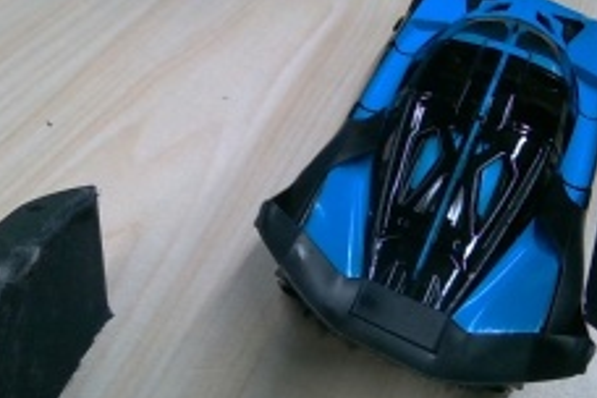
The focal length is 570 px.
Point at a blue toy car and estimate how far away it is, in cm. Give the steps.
Pixel: (467, 187)
Edges: (311, 163), (587, 196)
Apparent span = sqrt((587 - 311)^2 + (196 - 163)^2) = 278 px
True span ≈ 6.6 cm
Distance = focal length * true span / apparent span = 570 * 6.6 / 278 = 13.5 cm
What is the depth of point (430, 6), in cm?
17.5
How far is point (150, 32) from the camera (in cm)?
20.3
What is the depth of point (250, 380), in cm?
13.0
